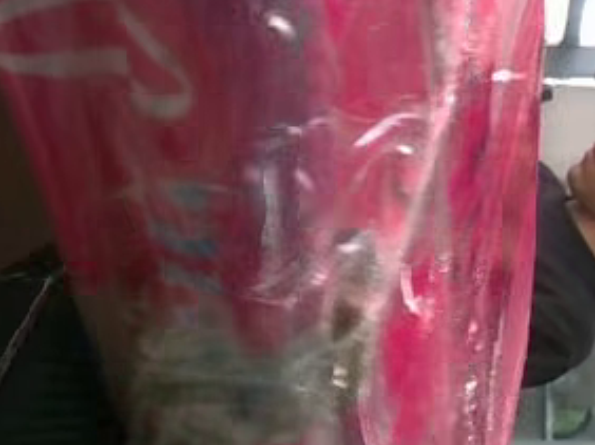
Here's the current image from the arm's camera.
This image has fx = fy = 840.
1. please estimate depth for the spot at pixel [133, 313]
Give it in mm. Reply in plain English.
The spot at pixel [133, 313] is at a depth of 64 mm.
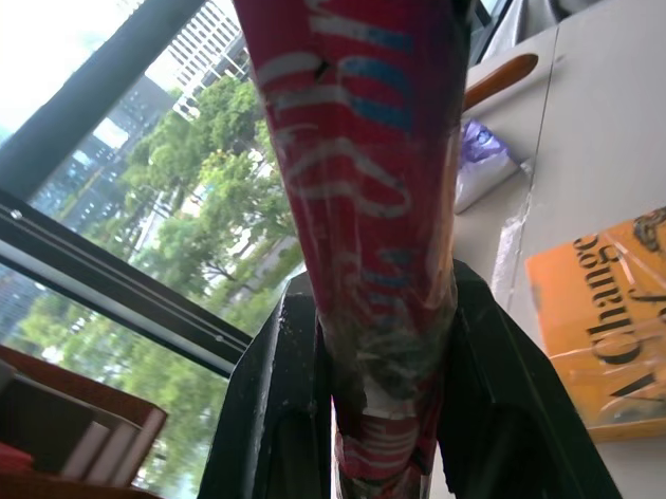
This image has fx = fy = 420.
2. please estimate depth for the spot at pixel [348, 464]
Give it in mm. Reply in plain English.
The spot at pixel [348, 464] is at a depth of 75 mm.
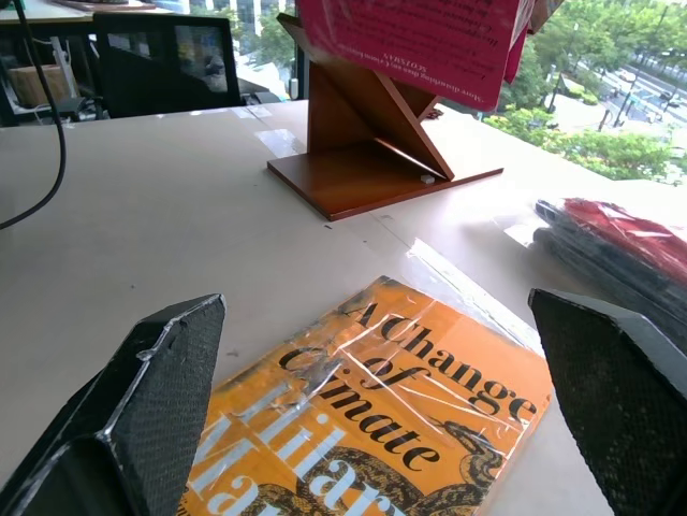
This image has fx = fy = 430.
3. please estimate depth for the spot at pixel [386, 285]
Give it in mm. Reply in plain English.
The spot at pixel [386, 285] is at a depth of 320 mm.
